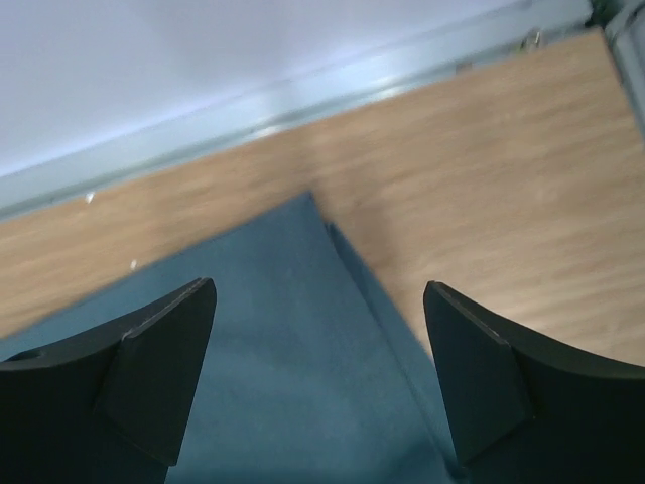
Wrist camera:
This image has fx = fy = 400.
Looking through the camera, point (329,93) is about 24.5cm away.
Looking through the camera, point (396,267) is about 23.1cm away.
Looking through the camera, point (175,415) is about 11.3cm away.
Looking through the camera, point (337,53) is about 24.0cm away.
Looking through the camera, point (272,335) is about 23.7cm away.
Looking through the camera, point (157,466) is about 10.1cm away.
